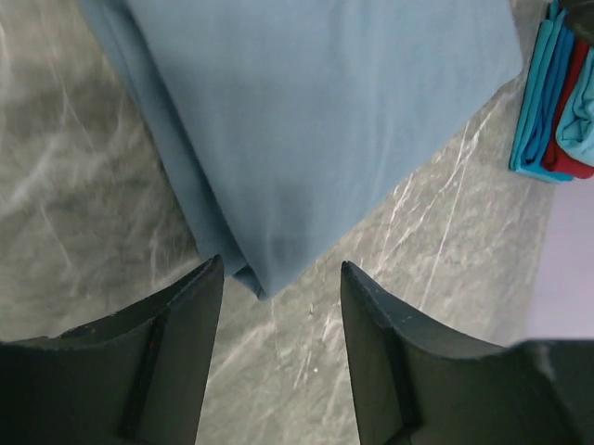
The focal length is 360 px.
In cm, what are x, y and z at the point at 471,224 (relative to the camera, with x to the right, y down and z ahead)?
(20.5, 0.0, 42.0)

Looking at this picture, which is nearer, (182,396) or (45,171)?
(182,396)

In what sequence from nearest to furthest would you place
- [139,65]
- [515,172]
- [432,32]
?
[139,65], [432,32], [515,172]

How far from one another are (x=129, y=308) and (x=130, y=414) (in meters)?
0.030

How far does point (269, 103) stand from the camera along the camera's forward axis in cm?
15.6

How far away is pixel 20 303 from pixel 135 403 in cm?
10.5

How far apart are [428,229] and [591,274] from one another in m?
0.498

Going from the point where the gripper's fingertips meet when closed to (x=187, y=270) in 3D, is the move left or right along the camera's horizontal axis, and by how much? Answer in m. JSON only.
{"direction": "left", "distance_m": 0.050}

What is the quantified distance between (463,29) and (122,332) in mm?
270

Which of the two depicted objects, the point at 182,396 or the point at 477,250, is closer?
the point at 182,396

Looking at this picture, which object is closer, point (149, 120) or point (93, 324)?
point (93, 324)

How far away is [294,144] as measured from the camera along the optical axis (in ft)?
0.553

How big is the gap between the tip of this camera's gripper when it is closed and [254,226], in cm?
2.8

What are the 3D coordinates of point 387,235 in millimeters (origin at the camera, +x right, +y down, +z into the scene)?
(77, 9, 306)

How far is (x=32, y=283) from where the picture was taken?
14.3 cm

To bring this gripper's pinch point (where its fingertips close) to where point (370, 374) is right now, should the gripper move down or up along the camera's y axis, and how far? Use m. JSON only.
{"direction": "down", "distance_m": 0.019}

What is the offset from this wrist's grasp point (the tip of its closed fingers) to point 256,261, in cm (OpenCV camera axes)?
(-1.3, 0.0, 2.3)

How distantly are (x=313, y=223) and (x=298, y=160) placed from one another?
0.113 feet

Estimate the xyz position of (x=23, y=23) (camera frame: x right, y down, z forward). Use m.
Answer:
(-0.094, -0.070, 0.125)

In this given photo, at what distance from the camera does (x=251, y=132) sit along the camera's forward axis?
0.155 m

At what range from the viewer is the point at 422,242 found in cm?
35.0

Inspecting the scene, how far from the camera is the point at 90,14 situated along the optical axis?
0.137 metres

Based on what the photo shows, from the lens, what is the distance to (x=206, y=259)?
189mm

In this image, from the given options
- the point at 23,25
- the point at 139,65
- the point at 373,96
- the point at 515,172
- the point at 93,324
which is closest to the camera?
the point at 93,324

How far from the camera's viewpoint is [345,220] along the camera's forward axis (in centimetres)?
20.3

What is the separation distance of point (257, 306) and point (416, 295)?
202 mm

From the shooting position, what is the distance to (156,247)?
6.86 inches
